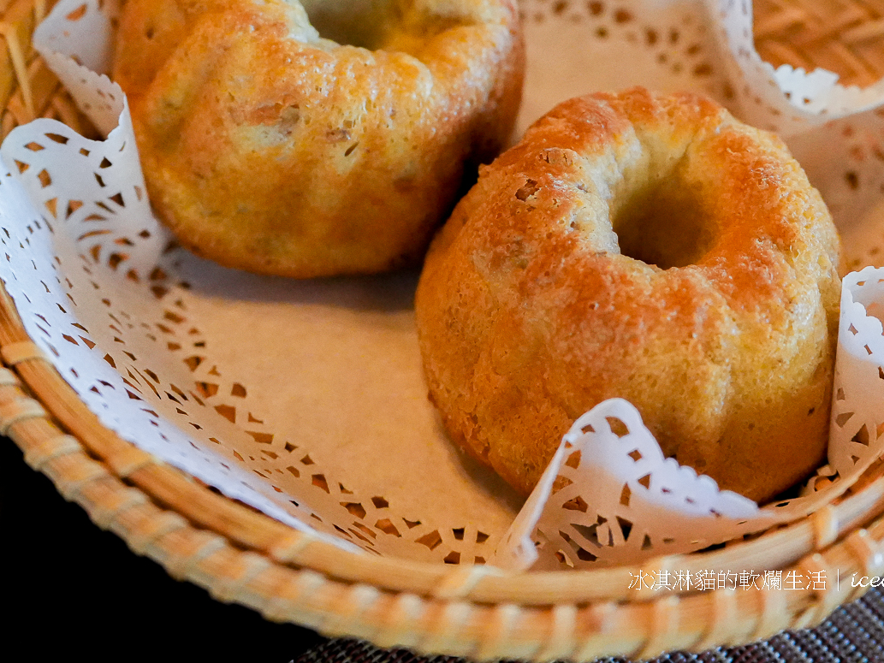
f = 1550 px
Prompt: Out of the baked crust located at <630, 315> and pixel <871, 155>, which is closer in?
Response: the baked crust located at <630, 315>

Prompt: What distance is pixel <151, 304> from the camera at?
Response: 29.9 centimeters

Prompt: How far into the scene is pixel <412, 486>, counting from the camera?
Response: 27.7 centimeters

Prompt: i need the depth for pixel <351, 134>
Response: 28.3 centimeters

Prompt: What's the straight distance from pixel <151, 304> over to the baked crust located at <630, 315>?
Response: 9.6 centimeters

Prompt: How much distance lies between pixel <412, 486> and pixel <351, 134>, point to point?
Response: 6.4 centimeters

